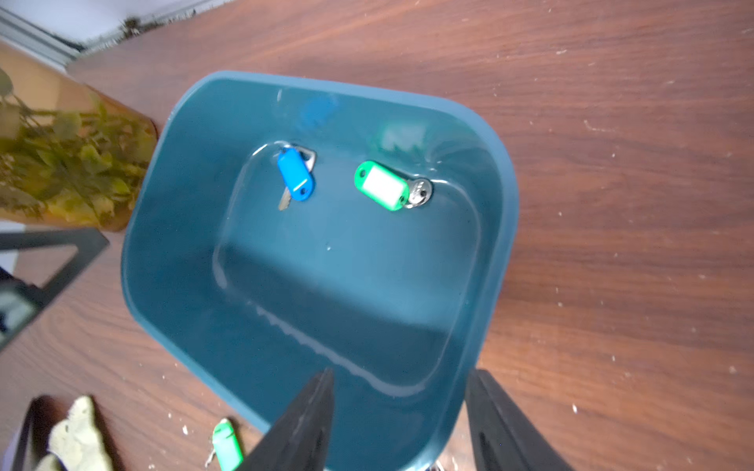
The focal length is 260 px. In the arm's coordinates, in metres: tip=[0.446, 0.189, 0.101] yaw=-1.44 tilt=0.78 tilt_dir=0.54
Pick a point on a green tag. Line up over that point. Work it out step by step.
Green tag: pixel (381, 185)
Spot straight below the gripper: (433, 352)
Offset right in the picture ≈ -0.029 m
Offset up in the picture ≈ 0.102 m
Picture right, in the arm's axes = (cos(yaw), sin(yaw)) = (cos(-1.44), sin(-1.44)) = (0.130, -0.991)
Picture up, in the arm's axes = (-sin(yaw), cos(yaw)) = (0.991, 0.130)
Move = offset right × picture right + offset up × picture up = -0.029 × (0.130, -0.991) + 0.102 × (0.991, 0.130) = (0.097, 0.042) m
New position = tip + move = (0.446, 0.189) + (0.097, 0.042) = (0.543, 0.231) m
Length of the move = √(0.097² + 0.042²) = 0.106 m
Lined up before the move (within 0.02 m)? 0.106 ≥ 0.02, so no
